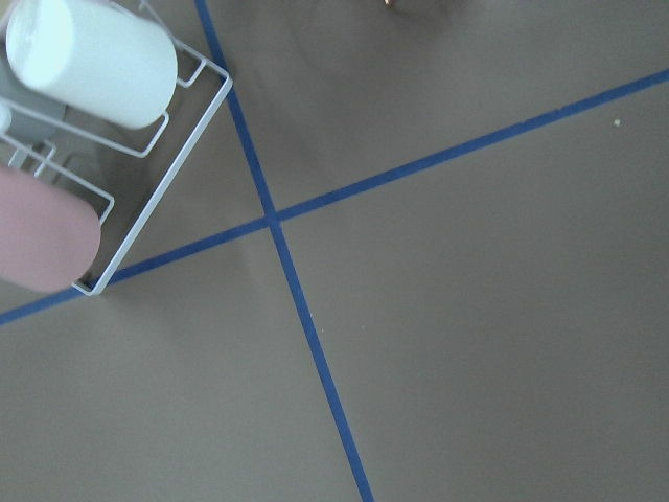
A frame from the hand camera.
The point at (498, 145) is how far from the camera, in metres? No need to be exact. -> roughly 0.43 metres
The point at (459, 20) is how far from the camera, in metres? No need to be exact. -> roughly 0.43 metres
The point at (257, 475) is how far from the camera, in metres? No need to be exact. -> roughly 0.42 metres
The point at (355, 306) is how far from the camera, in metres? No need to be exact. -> roughly 0.43 metres
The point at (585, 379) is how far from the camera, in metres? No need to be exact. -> roughly 0.41 metres
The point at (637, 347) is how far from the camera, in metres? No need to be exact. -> roughly 0.41 metres
